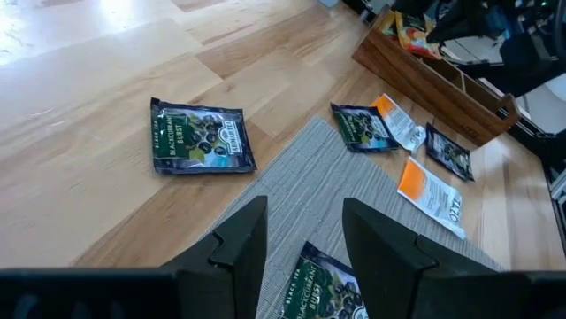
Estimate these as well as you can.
Distance from the jaw tips to the black sachet seen at (323, 292) along the approach axis? In cm, please. Round it. Spell it out. Six centimetres.
How much should the hand move in the plane normal to the approach direction to point right at the black sachet seen at (323, 292)? In cm, please. Round it. Spell it out. Two centimetres to the right, ten centimetres down.
